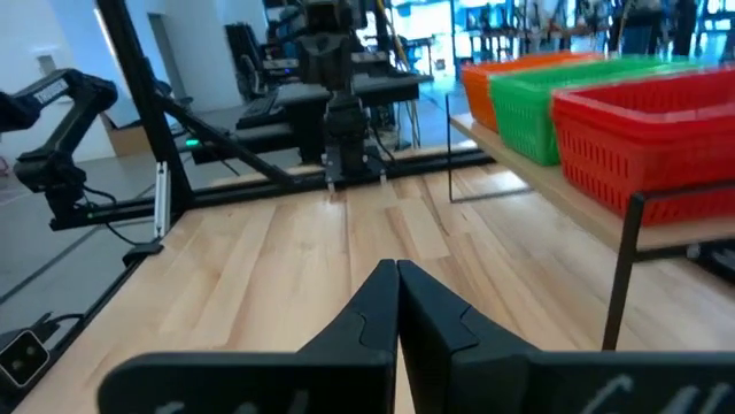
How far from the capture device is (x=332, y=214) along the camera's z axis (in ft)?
2.109

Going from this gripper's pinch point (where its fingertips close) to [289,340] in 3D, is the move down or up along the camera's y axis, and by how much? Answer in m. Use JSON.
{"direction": "down", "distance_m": 0.115}

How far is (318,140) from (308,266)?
1.949 ft

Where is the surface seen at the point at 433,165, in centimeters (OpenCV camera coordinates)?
(13.4, -9.1, 76.1)

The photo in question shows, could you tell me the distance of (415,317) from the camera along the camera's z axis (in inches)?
3.21

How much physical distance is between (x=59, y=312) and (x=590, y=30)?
3.701 metres

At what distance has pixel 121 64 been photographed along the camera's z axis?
0.641 metres

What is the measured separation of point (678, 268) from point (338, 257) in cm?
39.5

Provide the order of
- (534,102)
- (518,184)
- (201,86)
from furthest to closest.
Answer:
(201,86)
(518,184)
(534,102)

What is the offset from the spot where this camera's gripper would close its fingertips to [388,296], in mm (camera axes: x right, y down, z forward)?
(-6, 0, -29)

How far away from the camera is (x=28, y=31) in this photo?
139.52 inches

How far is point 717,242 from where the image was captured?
209 millimetres

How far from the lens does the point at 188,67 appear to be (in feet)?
15.048

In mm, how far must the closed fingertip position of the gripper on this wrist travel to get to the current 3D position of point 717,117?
191

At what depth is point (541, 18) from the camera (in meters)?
3.253

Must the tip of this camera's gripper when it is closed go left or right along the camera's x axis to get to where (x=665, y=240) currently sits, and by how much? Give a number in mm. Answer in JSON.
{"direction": "right", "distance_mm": 158}

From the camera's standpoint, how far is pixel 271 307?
0.436m

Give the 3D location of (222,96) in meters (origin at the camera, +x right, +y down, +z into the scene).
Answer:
(-1.845, -1.444, 4.735)

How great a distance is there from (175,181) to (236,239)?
0.235 m

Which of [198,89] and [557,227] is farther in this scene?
[198,89]

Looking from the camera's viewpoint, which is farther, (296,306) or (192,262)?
(192,262)

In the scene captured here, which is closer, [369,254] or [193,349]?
[193,349]

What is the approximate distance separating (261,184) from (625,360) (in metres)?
0.779

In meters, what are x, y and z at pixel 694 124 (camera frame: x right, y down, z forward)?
(0.164, -0.043, 0.186)

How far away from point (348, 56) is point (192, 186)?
1.738 feet

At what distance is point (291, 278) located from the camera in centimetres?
48.5

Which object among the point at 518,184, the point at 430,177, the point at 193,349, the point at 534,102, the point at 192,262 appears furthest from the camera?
the point at 430,177
